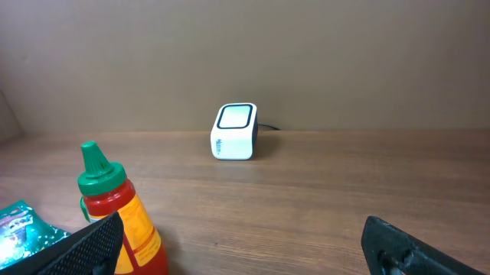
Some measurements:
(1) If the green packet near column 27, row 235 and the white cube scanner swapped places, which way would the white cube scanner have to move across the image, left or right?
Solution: left
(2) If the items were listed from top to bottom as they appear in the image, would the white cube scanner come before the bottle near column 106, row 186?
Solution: yes
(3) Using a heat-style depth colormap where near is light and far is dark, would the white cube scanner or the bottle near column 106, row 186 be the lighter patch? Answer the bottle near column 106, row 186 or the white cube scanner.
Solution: the bottle
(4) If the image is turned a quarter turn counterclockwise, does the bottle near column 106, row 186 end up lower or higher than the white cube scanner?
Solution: lower
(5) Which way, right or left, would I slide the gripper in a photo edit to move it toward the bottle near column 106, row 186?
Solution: left
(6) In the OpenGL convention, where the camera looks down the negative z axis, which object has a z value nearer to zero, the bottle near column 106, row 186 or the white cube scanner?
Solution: the bottle
